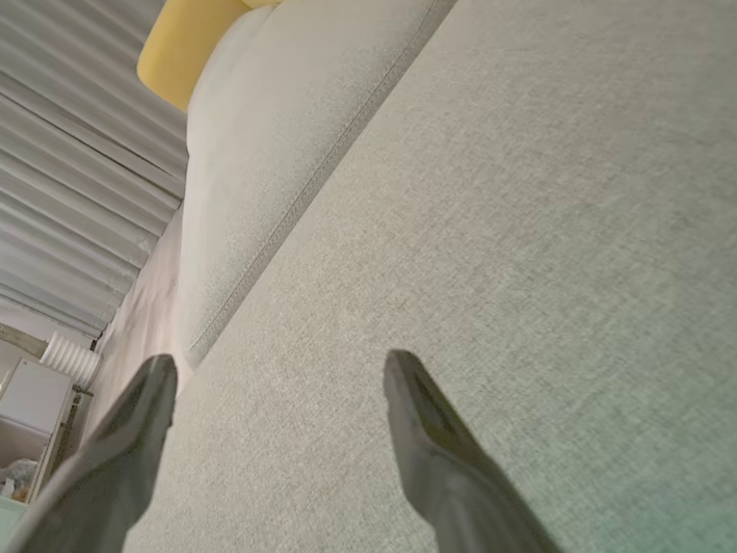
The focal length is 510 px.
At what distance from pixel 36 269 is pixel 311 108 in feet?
12.255

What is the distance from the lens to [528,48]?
26.5 cm

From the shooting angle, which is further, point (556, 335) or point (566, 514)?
point (556, 335)

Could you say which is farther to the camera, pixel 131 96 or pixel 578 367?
pixel 131 96

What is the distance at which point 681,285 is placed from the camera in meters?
0.150

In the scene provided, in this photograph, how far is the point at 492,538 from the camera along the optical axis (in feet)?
0.217

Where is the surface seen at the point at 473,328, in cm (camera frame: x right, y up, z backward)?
(3.7, -1.9, -19.2)

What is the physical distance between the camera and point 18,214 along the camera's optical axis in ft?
10.837

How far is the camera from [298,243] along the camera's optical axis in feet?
1.241

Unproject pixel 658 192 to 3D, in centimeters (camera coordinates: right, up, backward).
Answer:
(8.4, 2.4, -16.9)

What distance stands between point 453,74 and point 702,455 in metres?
0.245

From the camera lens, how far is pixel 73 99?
124.09 inches

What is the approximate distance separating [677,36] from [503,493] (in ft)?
0.606

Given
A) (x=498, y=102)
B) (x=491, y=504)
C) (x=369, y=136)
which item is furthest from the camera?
(x=369, y=136)

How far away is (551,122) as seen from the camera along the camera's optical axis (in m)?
0.220

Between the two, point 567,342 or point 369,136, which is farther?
point 369,136

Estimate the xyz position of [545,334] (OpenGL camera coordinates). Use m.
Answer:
(0.054, -0.018, -0.171)

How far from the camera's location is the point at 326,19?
31.28 inches

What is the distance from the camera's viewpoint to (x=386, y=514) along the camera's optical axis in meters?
0.177

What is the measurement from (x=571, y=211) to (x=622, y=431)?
3.10 inches

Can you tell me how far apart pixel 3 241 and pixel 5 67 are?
1180mm

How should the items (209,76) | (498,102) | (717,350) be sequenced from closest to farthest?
1. (717,350)
2. (498,102)
3. (209,76)

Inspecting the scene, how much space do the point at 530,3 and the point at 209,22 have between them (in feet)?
8.510
